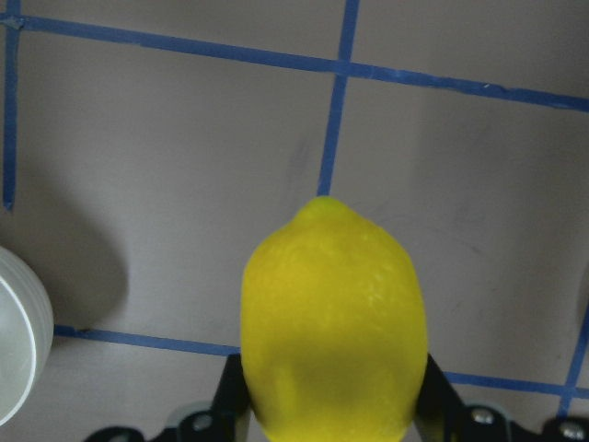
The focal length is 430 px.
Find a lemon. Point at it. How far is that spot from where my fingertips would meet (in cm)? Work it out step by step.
Where the fingertips would meet: pixel (327, 375), depth ~ 16.0 cm
Lemon: pixel (334, 336), depth ~ 12.6 cm
Ahead = object depth - fingertip depth = 12.6 - 16.0 = -3.4 cm
Right of the fingertips ~ -0.1 cm
Down from the fingertips ~ -2.4 cm
Total distance = sqrt(ahead**2 + right**2 + down**2) = sqrt((-3.4)**2 + (-0.1)**2 + (-2.4)**2) = 4.2 cm
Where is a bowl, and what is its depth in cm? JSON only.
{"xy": [25, 308], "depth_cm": 27.8}
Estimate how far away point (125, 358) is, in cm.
36.2
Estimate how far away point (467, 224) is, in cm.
34.0
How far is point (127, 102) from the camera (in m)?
0.319
